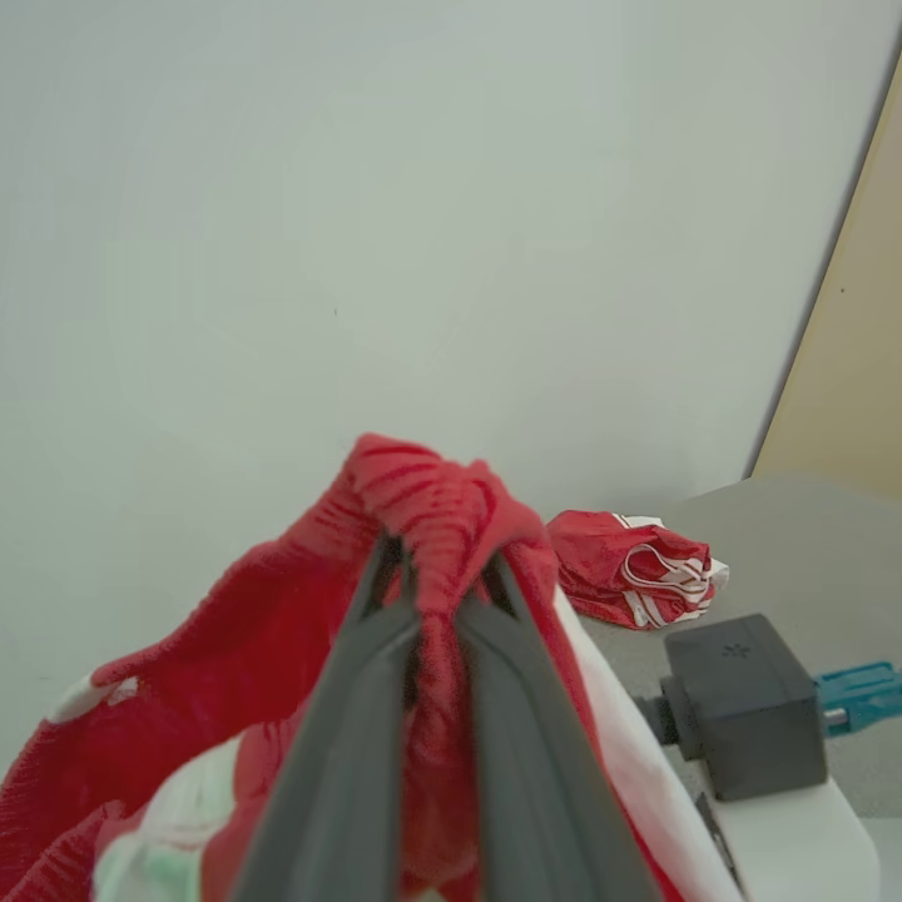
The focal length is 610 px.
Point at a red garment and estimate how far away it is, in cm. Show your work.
Position in the image: (639, 584)
Opposite edges: (618, 623), (642, 517)
Span in the image = √((642 − 618)² + (623 − 517)²) = 109 px
Physical span ≈ 11.4 cm
Depth = focal length × physical span ÷ span in the image = 610 × 11.4 ÷ 109 = 63.8 cm
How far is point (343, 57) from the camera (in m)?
0.623
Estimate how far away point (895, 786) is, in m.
0.478
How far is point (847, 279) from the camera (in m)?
1.557
